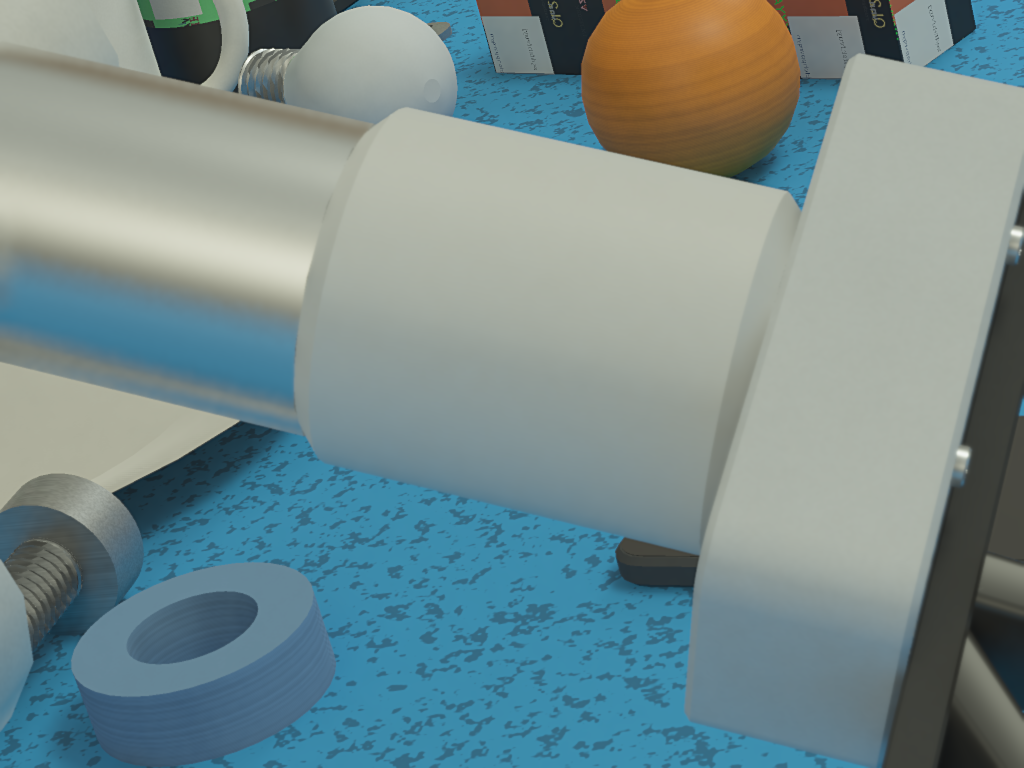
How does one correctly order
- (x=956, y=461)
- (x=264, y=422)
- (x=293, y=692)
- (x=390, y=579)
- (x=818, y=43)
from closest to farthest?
(x=956, y=461), (x=264, y=422), (x=293, y=692), (x=390, y=579), (x=818, y=43)

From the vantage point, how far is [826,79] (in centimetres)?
94.3

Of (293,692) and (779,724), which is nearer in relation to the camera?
(779,724)

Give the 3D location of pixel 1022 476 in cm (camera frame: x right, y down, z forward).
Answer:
(11.6, 2.1, 63.6)

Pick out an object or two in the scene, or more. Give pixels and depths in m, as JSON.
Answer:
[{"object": "bulb", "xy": [358, 68], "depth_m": 0.940}]

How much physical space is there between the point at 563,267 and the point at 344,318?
0.091ft

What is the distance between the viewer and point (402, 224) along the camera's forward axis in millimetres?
342

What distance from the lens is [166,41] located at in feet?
3.521

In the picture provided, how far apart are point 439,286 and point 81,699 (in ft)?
1.177

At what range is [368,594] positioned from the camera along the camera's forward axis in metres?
0.685

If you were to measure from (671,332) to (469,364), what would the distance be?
0.082 feet

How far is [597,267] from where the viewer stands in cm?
33.8

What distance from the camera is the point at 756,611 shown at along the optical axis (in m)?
0.320

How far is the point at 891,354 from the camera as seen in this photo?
1.088 ft

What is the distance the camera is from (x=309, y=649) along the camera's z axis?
64.0cm

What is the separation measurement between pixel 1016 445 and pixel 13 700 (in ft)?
0.947

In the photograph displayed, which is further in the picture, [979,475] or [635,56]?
[635,56]

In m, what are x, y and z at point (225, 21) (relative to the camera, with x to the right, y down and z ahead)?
(-0.104, -0.132, 1.017)
